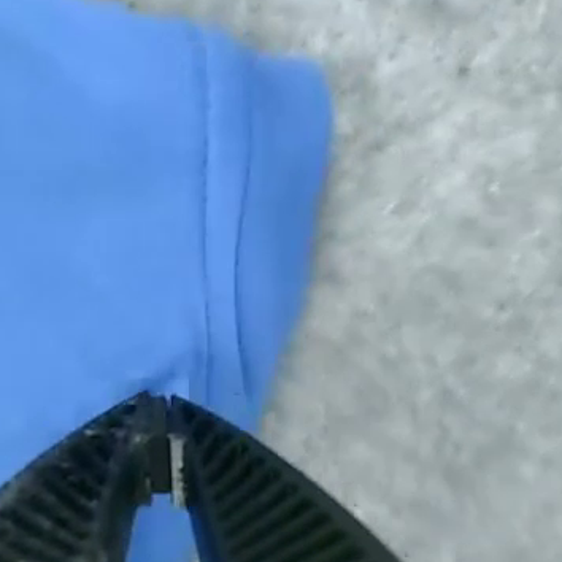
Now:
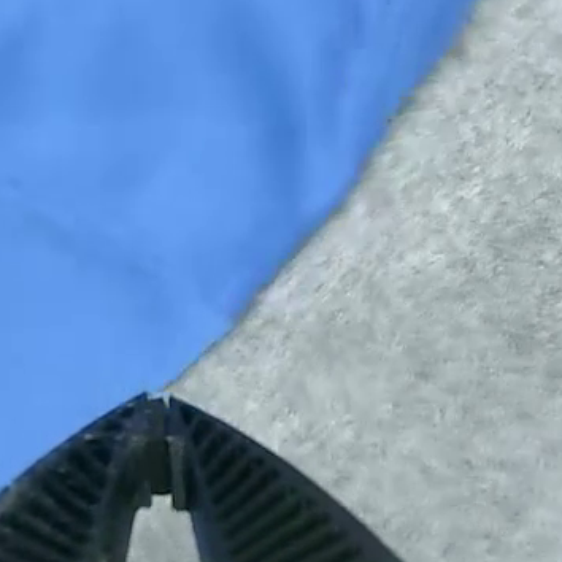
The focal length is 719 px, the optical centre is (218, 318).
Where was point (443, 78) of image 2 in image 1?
[325, 307]
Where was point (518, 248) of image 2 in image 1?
[493, 472]
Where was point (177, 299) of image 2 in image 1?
out of view
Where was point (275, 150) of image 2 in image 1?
hidden
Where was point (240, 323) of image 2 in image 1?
out of view
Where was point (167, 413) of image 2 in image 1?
on the gripper
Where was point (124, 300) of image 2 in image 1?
out of view
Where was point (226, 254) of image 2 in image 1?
out of view
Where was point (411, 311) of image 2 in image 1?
out of view
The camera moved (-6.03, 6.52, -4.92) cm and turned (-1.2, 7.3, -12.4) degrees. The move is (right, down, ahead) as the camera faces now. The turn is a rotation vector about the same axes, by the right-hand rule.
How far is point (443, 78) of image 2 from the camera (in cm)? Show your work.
Match in image 1: (325, 307)
Lens distortion: small
Without the rotation = (325, 307) rotated by (1.2, -7.3, 12.4) degrees = (235, 305)
Parallax in y = 305 - 78 = 227 px
Pixels from centre = 305 - 318 = -13 px
Depth = (focal length * move down - pixels from centre * move ahead) / parallax = (719 * 6.52 - (-13) * (-4.92)) / 227 = (4687.88 - 63.96) / 227 = 4623.92 / 227 = 20.4 cm
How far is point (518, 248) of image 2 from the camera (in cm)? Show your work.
Match in image 1: (493, 472)
Lens distortion: small
Without the rotation = (493, 472) rotated by (1.2, -7.3, 12.4) degrees = (356, 495)
Parallax in y = 495 - 248 = 247 px
Pixels from centre = 495 - 318 = 177 px
Depth = (focal length * move down - pixels from centre * move ahead) / parallax = (719 * 6.52 - 177 * (-4.92)) / 247 = (4687.88 - (-870.84)) / 247 = 5558.72 / 247 = 22.5 cm
